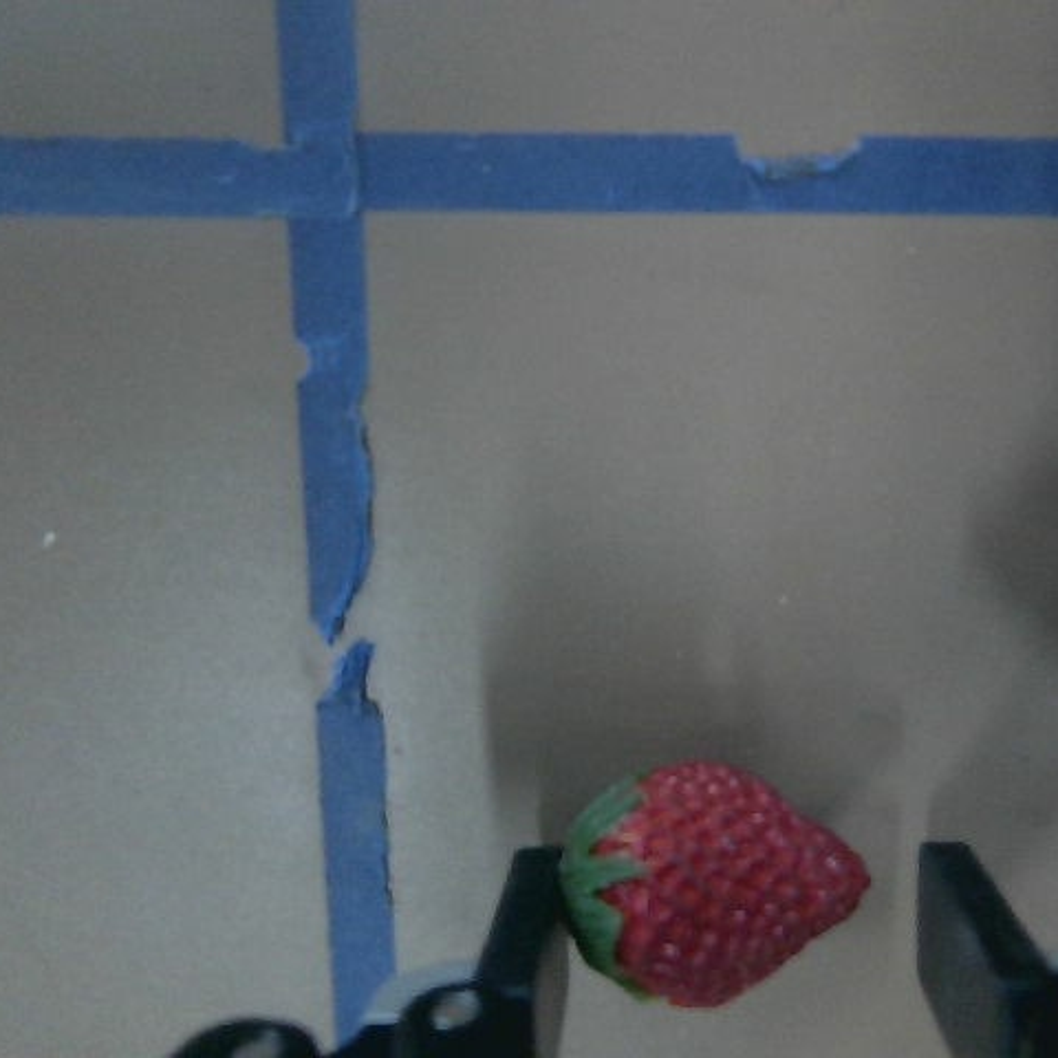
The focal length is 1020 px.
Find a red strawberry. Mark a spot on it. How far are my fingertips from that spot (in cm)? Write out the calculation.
Where the fingertips would meet: at (739, 901), depth ≈ 16.0 cm
Red strawberry: at (699, 882), depth ≈ 12.4 cm
Ahead = object depth - fingertip depth = 12.4 - 16.0 = -3.6 cm
Right of the fingertips ≈ -0.8 cm
Down from the fingertips ≈ -1.5 cm
Straight-line distance = √(ahead² + right² + down²) = √((-3.6)² + (-0.8)² + (-1.5)²) = 4.0 cm
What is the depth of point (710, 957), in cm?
12.4
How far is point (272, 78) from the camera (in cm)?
13.1
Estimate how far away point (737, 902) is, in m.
0.125
